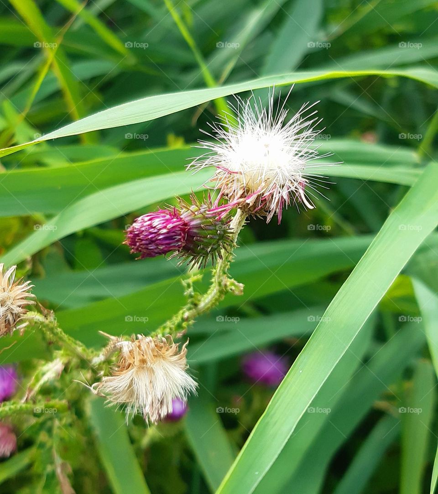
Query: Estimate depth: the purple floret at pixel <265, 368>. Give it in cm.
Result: approximately 21.5 cm
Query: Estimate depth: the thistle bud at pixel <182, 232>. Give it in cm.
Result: approximately 14.0 cm
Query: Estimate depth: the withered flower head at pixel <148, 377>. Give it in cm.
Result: approximately 13.9 cm
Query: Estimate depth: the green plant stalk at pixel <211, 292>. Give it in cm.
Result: approximately 14.6 cm
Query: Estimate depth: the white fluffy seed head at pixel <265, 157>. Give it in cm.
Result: approximately 14.3 cm
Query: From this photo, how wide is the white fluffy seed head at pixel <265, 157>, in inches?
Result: approximately 1.2 in
